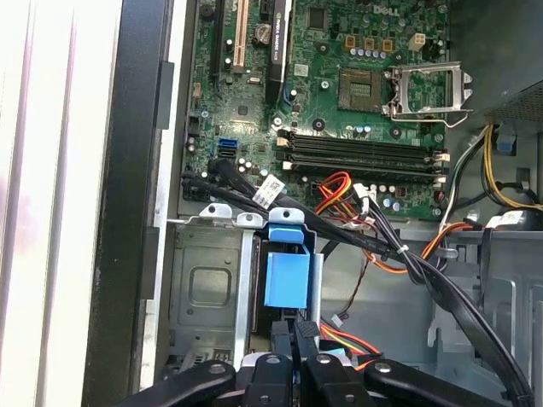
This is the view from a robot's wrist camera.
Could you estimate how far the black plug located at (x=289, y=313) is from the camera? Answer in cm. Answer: 16.7cm
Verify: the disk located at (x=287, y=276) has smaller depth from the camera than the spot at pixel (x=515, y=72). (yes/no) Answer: yes
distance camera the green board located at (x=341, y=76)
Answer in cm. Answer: 32.2cm
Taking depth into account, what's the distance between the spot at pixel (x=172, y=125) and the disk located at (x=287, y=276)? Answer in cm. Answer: 8.9cm
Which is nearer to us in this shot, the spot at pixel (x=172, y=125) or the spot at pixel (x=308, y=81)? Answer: the spot at pixel (x=172, y=125)
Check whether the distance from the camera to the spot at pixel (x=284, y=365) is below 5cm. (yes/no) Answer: no
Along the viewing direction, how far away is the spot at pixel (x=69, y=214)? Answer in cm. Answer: 31.0cm
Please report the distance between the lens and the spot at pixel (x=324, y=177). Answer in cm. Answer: 31.0cm
